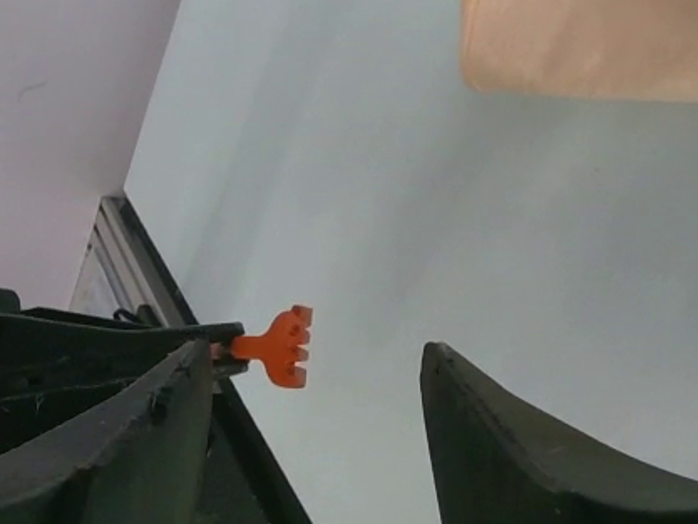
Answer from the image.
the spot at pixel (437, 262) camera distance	38.6cm.
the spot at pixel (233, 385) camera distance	56.5cm.
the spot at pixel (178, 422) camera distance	10.4cm.
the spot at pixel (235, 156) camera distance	58.2cm.
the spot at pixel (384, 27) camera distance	44.1cm.
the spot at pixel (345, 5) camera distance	47.6cm.
